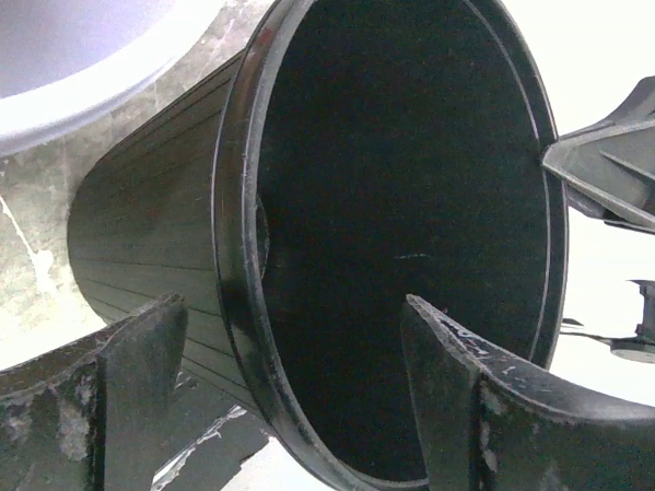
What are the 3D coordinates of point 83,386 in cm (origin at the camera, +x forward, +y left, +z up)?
(8.1, 4.3, -2.5)

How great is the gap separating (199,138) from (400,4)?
125mm

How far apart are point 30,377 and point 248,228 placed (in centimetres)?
7.3

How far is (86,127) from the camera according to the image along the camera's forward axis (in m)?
0.354

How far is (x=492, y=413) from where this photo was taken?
0.243ft

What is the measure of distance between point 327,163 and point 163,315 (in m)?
0.246

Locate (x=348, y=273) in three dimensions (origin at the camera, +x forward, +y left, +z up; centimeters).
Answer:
(35.3, -1.5, -2.1)

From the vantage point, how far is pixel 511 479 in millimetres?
67

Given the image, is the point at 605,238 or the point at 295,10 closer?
the point at 295,10

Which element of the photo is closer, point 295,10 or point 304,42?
point 295,10

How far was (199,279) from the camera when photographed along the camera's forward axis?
17.2cm

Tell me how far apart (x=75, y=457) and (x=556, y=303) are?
10.86 inches

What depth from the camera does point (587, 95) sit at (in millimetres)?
651

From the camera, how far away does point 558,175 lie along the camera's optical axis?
282 mm

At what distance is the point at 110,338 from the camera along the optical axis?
0.101 m

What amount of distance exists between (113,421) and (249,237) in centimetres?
6.4

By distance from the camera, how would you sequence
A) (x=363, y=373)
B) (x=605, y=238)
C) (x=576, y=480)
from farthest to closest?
(x=605, y=238) > (x=363, y=373) > (x=576, y=480)

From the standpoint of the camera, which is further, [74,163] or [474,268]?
[74,163]

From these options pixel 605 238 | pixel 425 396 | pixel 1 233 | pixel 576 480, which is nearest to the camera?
pixel 576 480

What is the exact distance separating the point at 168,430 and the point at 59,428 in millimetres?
352

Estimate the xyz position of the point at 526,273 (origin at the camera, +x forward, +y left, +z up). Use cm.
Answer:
(29.8, -12.4, -1.8)

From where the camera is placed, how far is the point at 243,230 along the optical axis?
5.47 inches

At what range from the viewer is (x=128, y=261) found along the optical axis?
0.791ft
